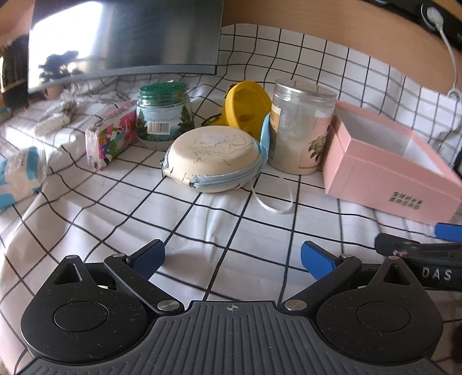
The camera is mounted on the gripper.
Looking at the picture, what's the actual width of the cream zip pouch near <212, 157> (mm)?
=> Around 112 mm
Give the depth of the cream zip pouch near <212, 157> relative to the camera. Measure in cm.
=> Around 19.5 cm
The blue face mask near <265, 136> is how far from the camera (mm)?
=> Around 232 mm
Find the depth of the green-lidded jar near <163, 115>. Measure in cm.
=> Around 25.0 cm
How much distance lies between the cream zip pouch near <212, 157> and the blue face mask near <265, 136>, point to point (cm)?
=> Around 7.2 cm
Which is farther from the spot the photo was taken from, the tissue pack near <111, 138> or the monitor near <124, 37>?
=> The monitor
